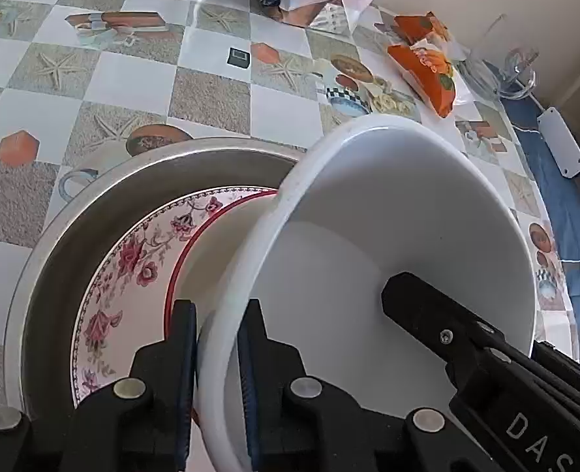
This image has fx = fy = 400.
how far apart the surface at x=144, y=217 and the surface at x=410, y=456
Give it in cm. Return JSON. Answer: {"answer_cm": 14.9}
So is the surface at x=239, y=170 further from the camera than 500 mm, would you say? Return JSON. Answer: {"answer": false}
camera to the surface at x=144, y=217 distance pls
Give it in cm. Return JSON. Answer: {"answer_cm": 17.4}
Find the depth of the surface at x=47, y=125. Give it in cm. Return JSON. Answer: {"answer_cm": 23.5}
